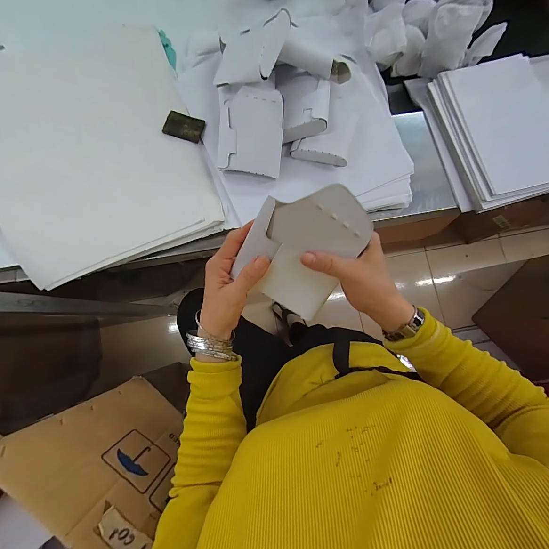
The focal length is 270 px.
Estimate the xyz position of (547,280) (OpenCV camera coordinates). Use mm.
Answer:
(1108, 26, 1089)

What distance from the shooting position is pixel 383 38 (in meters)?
0.55

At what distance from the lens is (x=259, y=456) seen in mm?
230

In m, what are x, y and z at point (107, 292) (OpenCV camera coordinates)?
(-0.704, 0.074, 1.131)

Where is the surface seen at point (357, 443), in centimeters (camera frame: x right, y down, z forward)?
(6.4, 13.1, 20.8)

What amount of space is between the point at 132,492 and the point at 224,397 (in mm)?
168

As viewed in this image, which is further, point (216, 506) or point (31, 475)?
point (31, 475)

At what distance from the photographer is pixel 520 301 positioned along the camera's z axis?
3.832 feet

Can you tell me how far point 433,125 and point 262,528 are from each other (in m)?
0.72

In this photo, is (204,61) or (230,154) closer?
(230,154)

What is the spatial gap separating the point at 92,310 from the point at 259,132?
0.52 metres

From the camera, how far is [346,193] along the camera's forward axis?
9.68 inches

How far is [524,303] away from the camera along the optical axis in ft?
3.76

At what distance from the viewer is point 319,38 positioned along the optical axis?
1.876 ft

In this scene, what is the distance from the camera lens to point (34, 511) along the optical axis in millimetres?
271

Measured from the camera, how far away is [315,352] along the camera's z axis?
43.2 cm

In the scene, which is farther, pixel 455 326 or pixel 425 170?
pixel 455 326

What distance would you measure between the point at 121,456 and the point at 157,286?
98.4cm

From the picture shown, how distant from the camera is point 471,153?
1.784 ft

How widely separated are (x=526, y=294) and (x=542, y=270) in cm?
13.4

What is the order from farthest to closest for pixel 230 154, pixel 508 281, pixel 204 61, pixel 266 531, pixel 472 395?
1. pixel 508 281
2. pixel 204 61
3. pixel 230 154
4. pixel 472 395
5. pixel 266 531

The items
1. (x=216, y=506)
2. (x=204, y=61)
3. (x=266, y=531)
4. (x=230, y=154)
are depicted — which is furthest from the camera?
(x=204, y=61)

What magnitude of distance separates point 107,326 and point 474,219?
5.676ft
